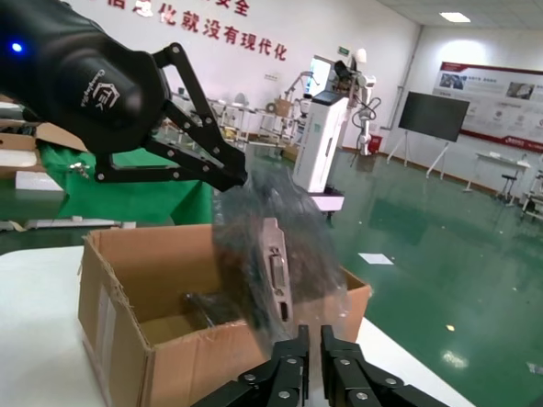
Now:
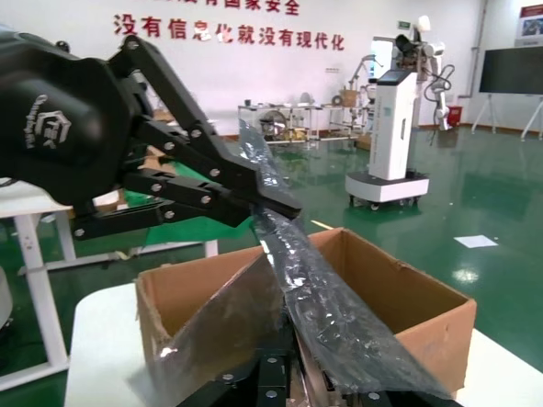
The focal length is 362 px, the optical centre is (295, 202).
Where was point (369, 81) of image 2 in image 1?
[304, 96]
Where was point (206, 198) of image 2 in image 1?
[206, 168]
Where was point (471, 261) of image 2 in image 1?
[369, 276]
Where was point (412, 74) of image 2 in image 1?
[344, 99]
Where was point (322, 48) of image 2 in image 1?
[265, 54]
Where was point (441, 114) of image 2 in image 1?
[364, 140]
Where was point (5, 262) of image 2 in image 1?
out of view
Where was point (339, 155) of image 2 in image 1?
[264, 161]
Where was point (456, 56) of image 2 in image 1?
[383, 90]
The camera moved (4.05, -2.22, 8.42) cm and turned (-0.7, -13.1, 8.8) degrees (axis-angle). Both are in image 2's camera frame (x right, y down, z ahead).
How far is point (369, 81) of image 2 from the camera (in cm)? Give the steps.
Same point in image 1: (304, 96)
Lens distortion: small
Without the rotation = (304, 96) rotated by (0.7, 13.1, -8.8) degrees = (371, 82)
Shift in x = 371 - 369 = 2 px, too small to triangulate
Depth by eye ≈ 711.9 cm
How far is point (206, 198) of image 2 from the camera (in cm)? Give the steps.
Same point in image 1: (206, 168)
Lens distortion: small
Without the rotation = (206, 168) rotated by (0.7, 13.1, -8.8) degrees = (286, 172)
Shift in x = 286 - 206 = 80 px
Pixels from centre = 286 - 295 = -9 px
Depth = (focal length * move right - pixels from centre * move ahead) / shift = (362 * 4.05 - (-9) * 8.42) / 80 = (1466.1 - (-75.78)) / 80 = 1541.88 / 80 = 19.3 cm
